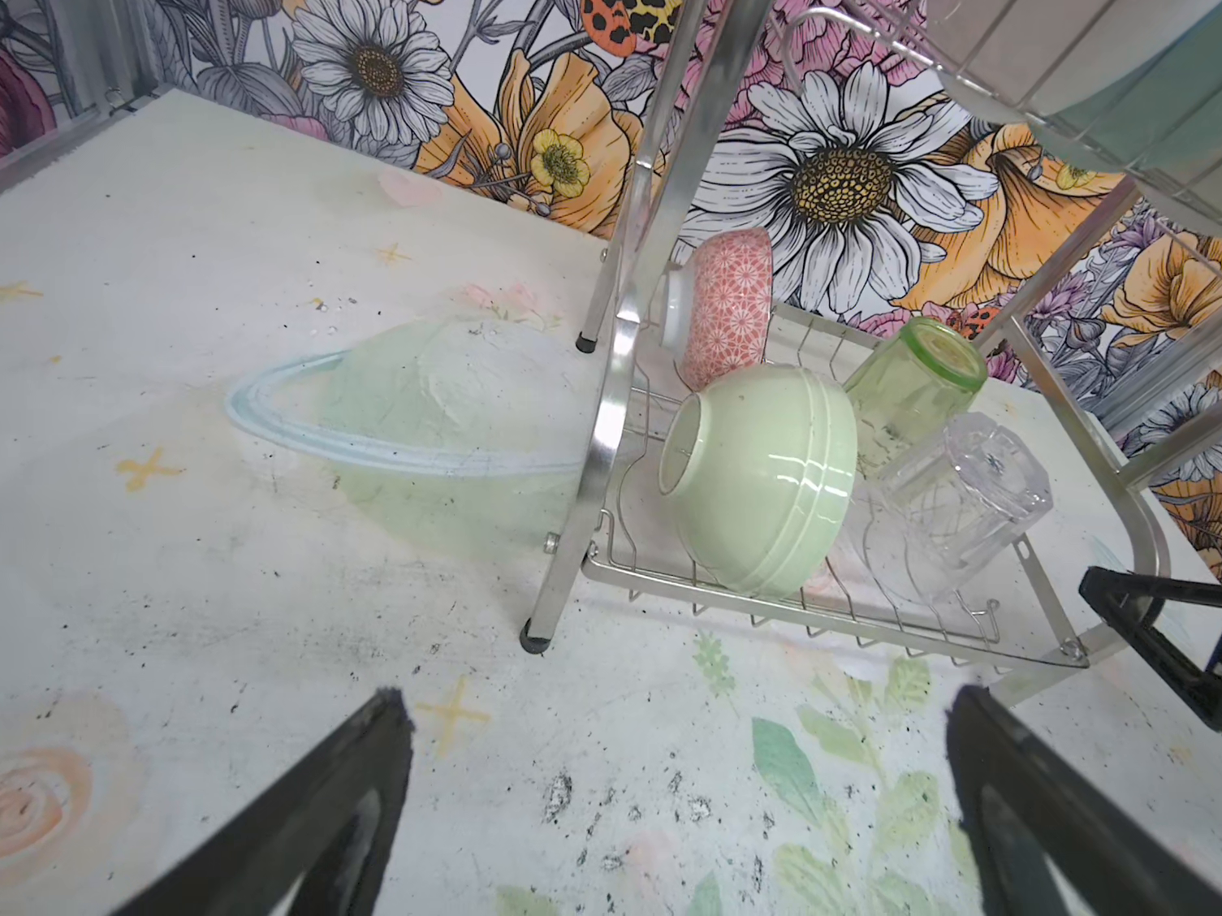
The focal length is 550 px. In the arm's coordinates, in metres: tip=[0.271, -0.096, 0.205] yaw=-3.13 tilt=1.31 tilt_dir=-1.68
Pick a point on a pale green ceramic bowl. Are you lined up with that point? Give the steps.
Pale green ceramic bowl: pixel (757, 490)
Going straight down, the gripper lands at: (486, 906)
Error right in the picture ≈ 0.064 m
Error up in the picture ≈ 0.115 m
Picture right, in the arm's axes = (cos(yaw), sin(yaw)) = (cos(-3.13), sin(-3.13)) = (-1.000, -0.012)
Picture up, in the arm's axes = (-sin(yaw), cos(yaw)) = (0.012, -1.000)
Move = error right × picture right + error up × picture up = 0.064 × (-1.000, -0.012) + 0.115 × (0.012, -1.000) = (-0.063, -0.116) m
Goal = tip + move = (0.271, -0.096) + (-0.063, -0.116) = (0.208, -0.212) m
Distance to move = √((-0.063)² + (-0.116)²) = 0.132 m
Lined up (within 0.02 m)? 0.132 ≥ 0.02, so no
